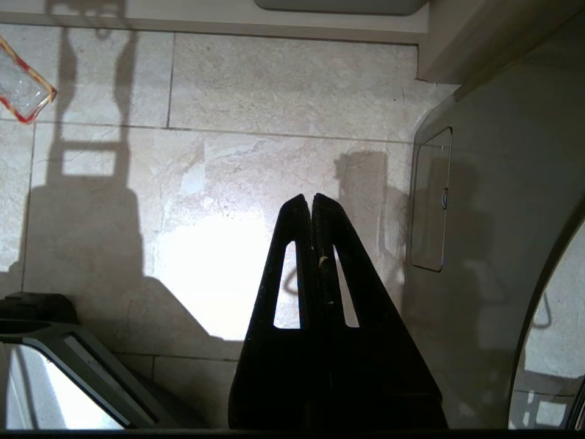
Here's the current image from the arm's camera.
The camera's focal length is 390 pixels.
### Tell me how far into the scene pixel (443, 242) sits, measured from the camera. [millimeters] Answer in a sentence.
The camera is 421 mm from pixel (443, 242).

### Which is the more distant of pixel (346, 147) and pixel (80, 419)? Answer in a sentence.
Pixel (346, 147) is farther.

### What's the distance to pixel (534, 57) from the camera position (millimeters)? Tell me briefly.
288 mm from the camera.

### Please give distance of pixel (80, 419) from pixel (151, 166). [millimeters] Tell me briefly.
Approximately 340 mm.

### distance camera pixel (151, 166)
[millimeters] Tell me briefly.
Maybe 553 mm.

### Under 1300 mm from the camera, pixel (248, 69)? Yes or no?
yes

